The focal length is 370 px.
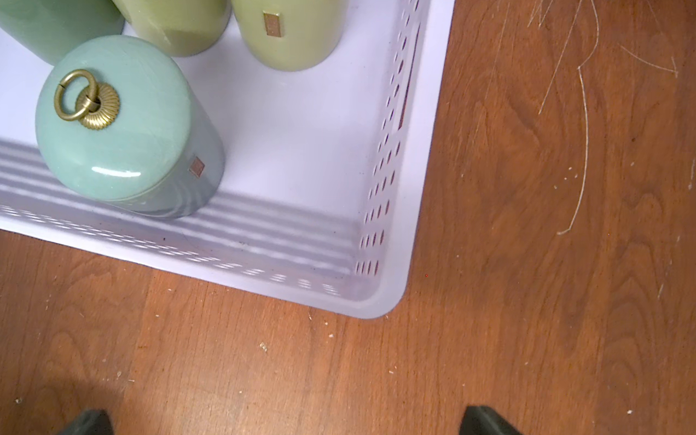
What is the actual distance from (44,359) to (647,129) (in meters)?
0.442

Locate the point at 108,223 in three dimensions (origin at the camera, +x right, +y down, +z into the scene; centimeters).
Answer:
(-17.0, 0.4, 23.7)

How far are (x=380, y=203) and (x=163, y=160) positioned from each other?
0.116 meters

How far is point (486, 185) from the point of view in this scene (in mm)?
273

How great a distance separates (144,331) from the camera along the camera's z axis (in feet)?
0.766

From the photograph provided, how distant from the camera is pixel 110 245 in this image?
16.2cm

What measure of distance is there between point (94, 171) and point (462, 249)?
0.739 ft

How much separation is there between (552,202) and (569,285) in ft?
0.173

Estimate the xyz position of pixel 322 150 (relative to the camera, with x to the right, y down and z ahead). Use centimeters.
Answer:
(-2.0, -4.4, 26.2)

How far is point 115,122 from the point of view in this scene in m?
0.157

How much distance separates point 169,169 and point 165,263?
0.042m

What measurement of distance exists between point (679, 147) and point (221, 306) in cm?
33.0

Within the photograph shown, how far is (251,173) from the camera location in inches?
10.01

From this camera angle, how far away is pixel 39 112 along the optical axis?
0.157 meters

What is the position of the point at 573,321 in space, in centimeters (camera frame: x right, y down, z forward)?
(14.5, 6.4, 26.7)

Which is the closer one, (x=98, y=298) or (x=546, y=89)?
(x=98, y=298)

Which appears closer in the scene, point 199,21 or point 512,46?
point 199,21

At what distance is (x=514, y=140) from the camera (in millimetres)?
279

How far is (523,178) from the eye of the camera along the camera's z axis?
276 mm

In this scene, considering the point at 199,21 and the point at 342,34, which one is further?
the point at 342,34

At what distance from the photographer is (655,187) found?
286 millimetres
